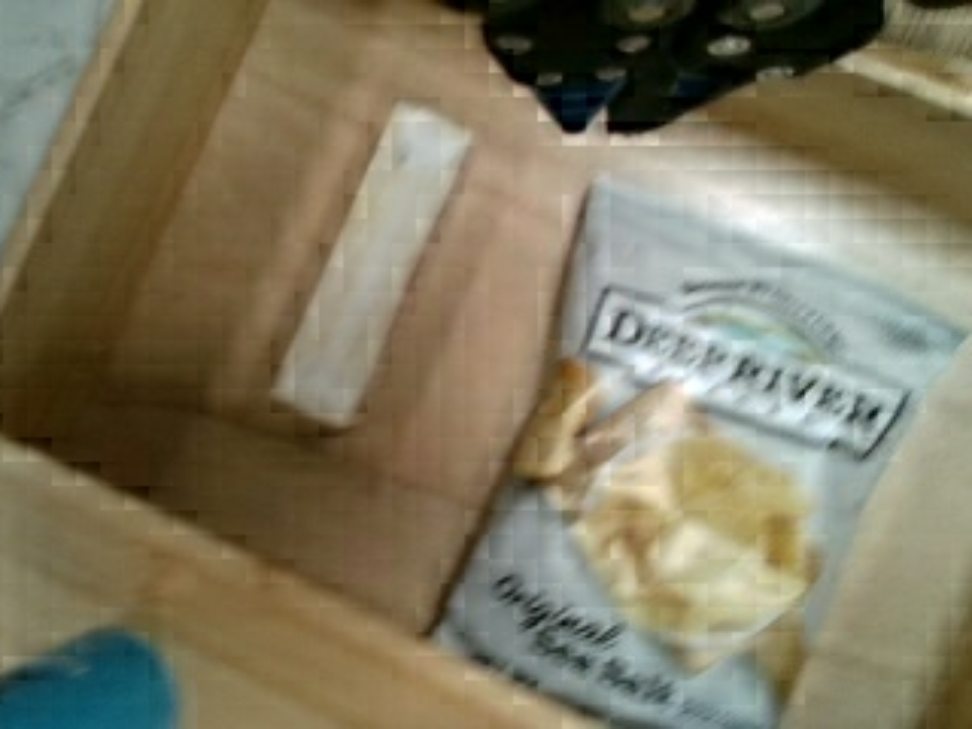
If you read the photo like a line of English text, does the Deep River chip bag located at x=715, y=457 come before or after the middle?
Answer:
after
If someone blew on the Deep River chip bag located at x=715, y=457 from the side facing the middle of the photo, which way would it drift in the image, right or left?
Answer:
right
